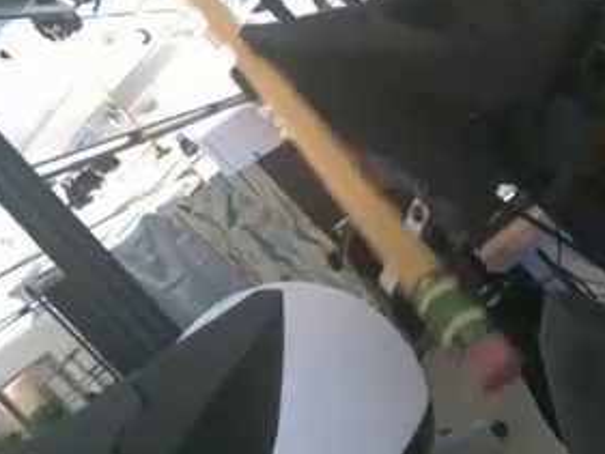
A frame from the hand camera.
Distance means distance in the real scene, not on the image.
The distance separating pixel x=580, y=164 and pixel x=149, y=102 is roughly 457.7 centimeters.
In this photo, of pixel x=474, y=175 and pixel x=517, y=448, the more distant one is pixel x=517, y=448.
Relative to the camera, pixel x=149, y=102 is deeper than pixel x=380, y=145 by 439.9 centimeters.
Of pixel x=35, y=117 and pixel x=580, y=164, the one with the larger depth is pixel x=35, y=117.
